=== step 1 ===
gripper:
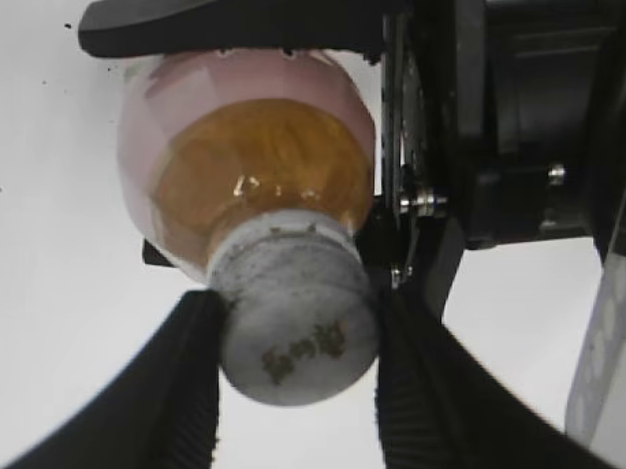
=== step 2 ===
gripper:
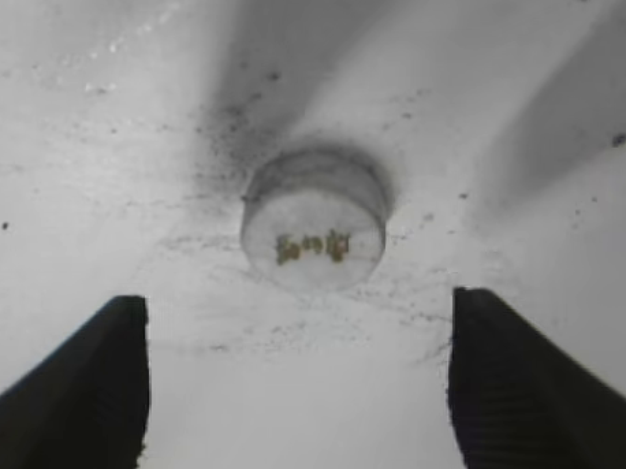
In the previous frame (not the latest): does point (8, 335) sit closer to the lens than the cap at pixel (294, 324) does No.
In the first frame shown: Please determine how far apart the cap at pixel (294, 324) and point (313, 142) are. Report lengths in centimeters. Approximately 4.9 cm.
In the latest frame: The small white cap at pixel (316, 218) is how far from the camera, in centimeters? 12.7 cm, roughly.
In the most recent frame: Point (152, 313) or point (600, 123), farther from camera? The more distant is point (152, 313).
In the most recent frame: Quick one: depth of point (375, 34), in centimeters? Depth: 11.3 cm.
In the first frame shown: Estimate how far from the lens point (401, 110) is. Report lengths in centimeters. Approximately 17.8 cm.
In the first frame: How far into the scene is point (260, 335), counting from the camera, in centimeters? It's roughly 10.9 cm from the lens.
